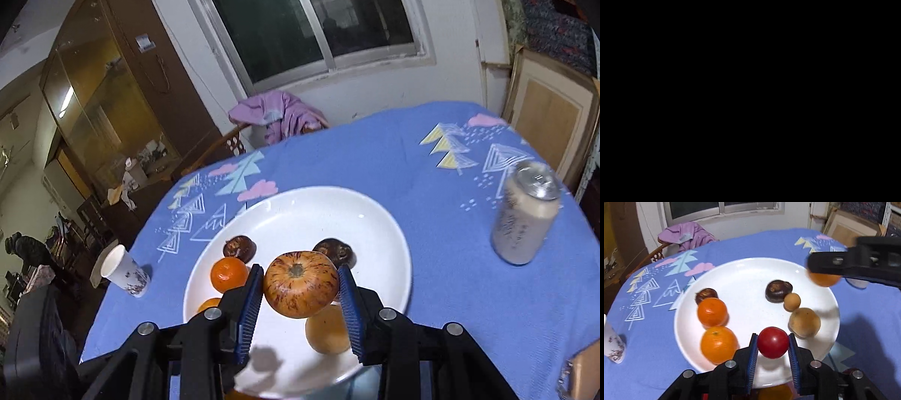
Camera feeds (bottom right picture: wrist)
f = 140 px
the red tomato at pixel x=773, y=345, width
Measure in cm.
2.7 cm

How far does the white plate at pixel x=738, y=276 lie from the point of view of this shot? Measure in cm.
28.0 cm

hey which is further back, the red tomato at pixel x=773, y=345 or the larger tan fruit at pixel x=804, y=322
the larger tan fruit

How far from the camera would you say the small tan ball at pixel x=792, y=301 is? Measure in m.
0.214 m

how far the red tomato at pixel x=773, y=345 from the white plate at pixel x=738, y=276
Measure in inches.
8.1 in

